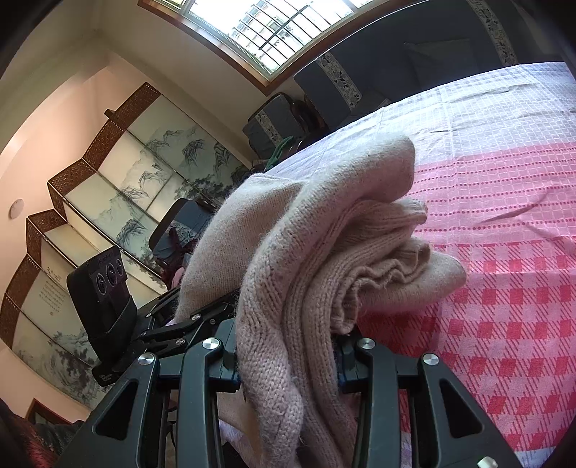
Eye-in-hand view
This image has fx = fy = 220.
[INFO] pixel [410, 72] z-depth: 70.3 cm
[INFO] pixel [391, 165] z-depth: 8.8 cm
[INFO] pixel [467, 163] z-depth: 18.3 cm
